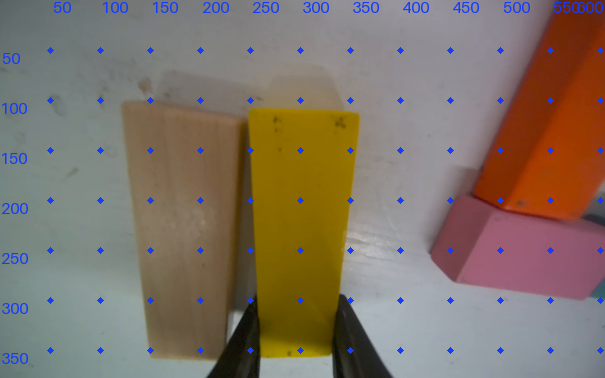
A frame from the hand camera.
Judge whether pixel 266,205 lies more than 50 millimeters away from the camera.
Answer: Yes.
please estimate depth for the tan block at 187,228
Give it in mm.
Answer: 65 millimeters.
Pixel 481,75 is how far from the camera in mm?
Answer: 61 millimeters.
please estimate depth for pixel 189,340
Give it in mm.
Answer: 78 millimeters.
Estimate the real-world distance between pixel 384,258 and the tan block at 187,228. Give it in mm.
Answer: 71 millimeters.
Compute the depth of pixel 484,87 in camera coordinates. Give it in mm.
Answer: 62 millimeters.
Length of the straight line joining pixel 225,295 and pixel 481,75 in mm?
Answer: 103 millimeters.
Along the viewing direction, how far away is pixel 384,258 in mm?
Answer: 82 millimeters.
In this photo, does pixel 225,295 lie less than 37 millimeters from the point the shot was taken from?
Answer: No.
